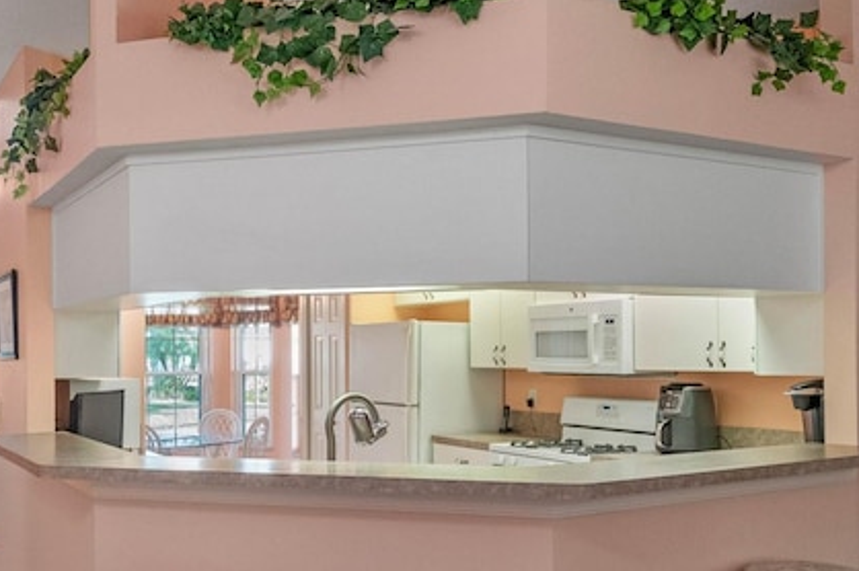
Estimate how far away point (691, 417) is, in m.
4.078
